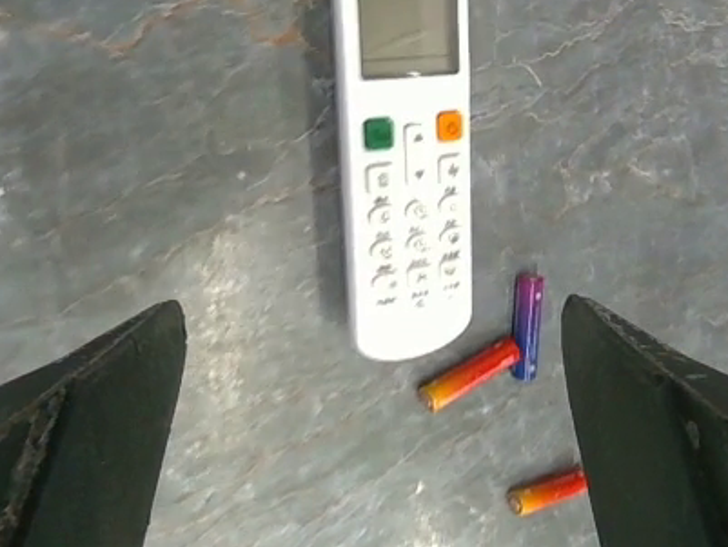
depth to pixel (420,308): 24.2 cm
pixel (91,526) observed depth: 10.6 cm
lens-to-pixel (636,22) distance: 27.9 cm
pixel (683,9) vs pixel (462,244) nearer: pixel (462,244)
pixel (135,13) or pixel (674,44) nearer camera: pixel (135,13)
